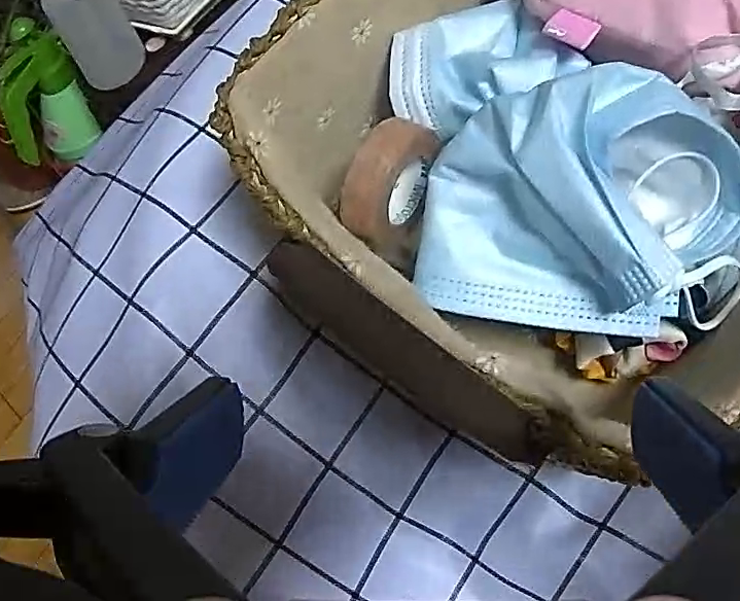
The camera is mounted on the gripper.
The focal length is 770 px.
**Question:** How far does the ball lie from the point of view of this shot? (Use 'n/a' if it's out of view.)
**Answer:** n/a

**Question:** Does the point at column 438, row 297 appear deeper in the image than the point at column 404, row 444?
**Answer:** No.

**Question:** Find the pink pouch and give the pixel. (Use 'n/a' if it's out of view.)
**Answer:** column 650, row 5

**Question:** Give me the depth of the point at column 661, row 101.
**Answer:** ~19.3 cm.

**Question:** what is distance of the whole basket located at column 321, row 36 to the camera
(Use 'n/a' if it's out of view.)
**Answer:** ~23.9 cm.

